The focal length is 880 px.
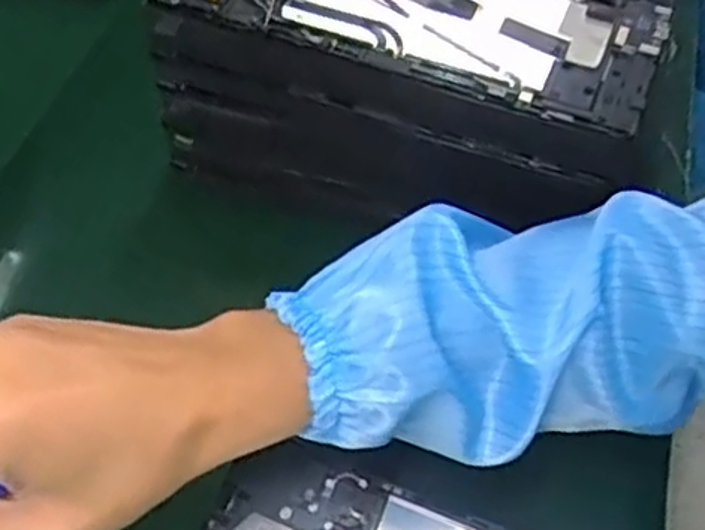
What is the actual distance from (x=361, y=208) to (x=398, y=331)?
6.74 inches

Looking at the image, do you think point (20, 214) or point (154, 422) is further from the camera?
point (20, 214)

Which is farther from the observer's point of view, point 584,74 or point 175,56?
point 175,56

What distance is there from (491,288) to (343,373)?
69 millimetres

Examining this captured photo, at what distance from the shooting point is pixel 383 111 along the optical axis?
16.38 inches

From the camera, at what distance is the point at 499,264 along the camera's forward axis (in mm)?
361

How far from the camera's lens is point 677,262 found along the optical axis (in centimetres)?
34.3

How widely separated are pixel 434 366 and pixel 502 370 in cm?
3.6

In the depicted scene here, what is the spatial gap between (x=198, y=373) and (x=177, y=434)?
0.023 metres

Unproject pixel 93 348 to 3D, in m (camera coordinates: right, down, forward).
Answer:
(-0.092, 0.029, 0.315)

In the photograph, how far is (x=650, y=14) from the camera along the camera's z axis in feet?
1.363

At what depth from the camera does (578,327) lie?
33.3 cm

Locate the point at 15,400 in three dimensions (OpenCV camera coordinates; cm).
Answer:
(-10.8, 4.3, 28.4)

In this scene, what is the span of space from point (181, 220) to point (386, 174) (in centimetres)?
13.0

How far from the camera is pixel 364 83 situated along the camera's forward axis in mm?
409

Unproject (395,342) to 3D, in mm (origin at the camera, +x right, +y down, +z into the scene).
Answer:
(16, 28, 324)

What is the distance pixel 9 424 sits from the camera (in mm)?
281

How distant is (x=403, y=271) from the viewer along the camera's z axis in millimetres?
335

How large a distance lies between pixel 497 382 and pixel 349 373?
0.066 m

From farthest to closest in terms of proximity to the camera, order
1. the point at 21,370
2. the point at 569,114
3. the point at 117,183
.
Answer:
1. the point at 117,183
2. the point at 569,114
3. the point at 21,370

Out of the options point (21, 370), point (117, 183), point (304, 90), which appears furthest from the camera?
point (117, 183)

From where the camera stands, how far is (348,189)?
0.476 m

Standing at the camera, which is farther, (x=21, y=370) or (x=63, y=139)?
(x=63, y=139)
